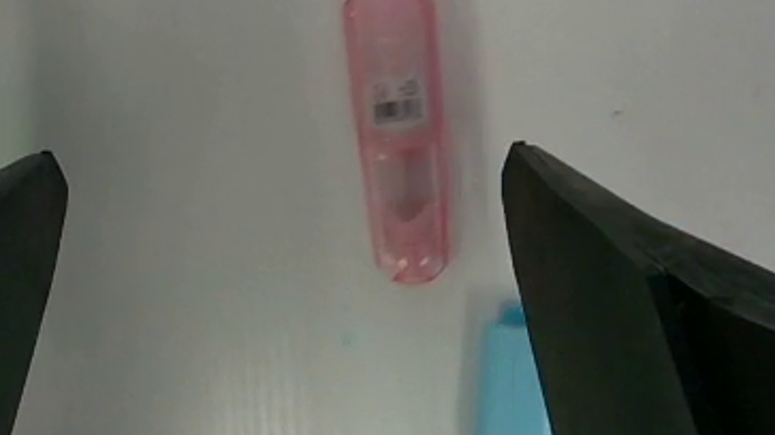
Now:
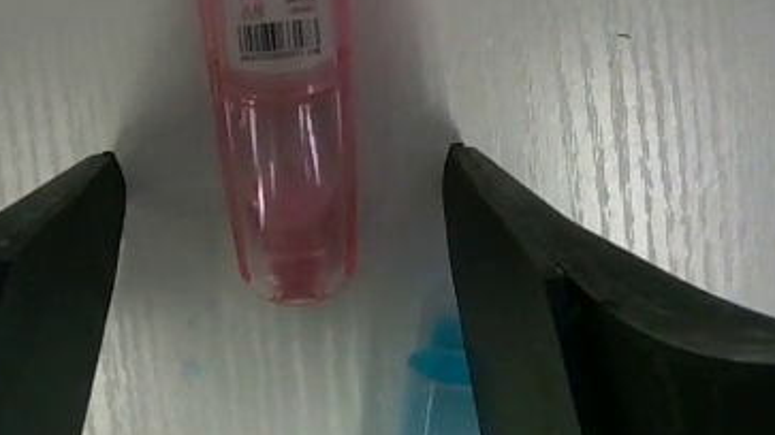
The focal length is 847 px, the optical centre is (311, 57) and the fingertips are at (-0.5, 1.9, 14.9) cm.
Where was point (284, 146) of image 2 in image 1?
[400, 177]
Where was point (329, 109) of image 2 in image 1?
[427, 154]
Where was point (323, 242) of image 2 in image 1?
[426, 240]
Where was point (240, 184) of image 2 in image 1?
[375, 203]
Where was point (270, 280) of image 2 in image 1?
[392, 265]
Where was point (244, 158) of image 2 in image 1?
[377, 186]
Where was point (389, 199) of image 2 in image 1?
[471, 218]
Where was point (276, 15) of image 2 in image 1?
[394, 97]
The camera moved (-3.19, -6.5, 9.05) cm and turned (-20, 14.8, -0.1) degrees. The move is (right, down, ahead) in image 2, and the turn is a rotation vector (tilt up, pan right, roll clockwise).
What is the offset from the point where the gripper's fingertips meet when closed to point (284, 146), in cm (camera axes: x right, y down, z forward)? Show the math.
Match in image 1: (400, 177)
Lens distortion: small
Without the rotation = (400, 177) rotated by (20, -14.8, 0.1) degrees = (177, -124)
Disparity in y = -124 - 146 = -270 px
Pixels from centre = -124 - 57 = -181 px
Depth = (focal length × move down - pixels from centre × move ahead) / disparity = (847 × (-6.5) - (-181) × 9.05) / (-270) = (-5505.5 - (-1638.05)) / (-270) = -3867.45 / (-270) = 14.3 cm
Right of the camera = (x - centre x) × depth / focal length = (284 - 311) × 14.3 / 847 = -0.5 cm
Down from the camera = (y - centre y) × depth / focal length = (146 - 57) × 14.3 / 847 = 1.5 cm
Offset = (right, down, depth) - fingertips = (-0.5, 1.5, 14.3) - (-0.5, 1.9, 14.9) = (0.0, -0.4, -0.6) cm
Would closing now pinch that exact spot? yes
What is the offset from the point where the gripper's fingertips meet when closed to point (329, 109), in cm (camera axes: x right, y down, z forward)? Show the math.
Match in image 1: (427, 154)
Lens distortion: small
Without the rotation = (427, 154) rotated by (20, -14.8, 0.1) degrees = (205, -147)
Disparity in y = -147 - 109 = -256 px
Pixels from centre = -147 - 57 = -204 px
Depth = (focal length × move down - pixels from centre × move ahead) / disparity = (847 × (-6.5) - (-204) × 9.05) / (-256) = (-5505.5 - (-1846.2)) / (-256) = -3659.3 / (-256) = 14.3 cm
Right of the camera = (x - centre x) × depth / focal length = (329 - 311) × 14.3 / 847 = 0.3 cm
Down from the camera = (y - centre y) × depth / focal length = (109 - 57) × 14.3 / 847 = 0.9 cm
Offset = (right, down, depth) - fingertips = (0.3, 0.9, 14.3) - (-0.5, 1.9, 14.9) = (0.8, -1.0, -0.6) cm
Would closing now pinch that exact spot? maybe
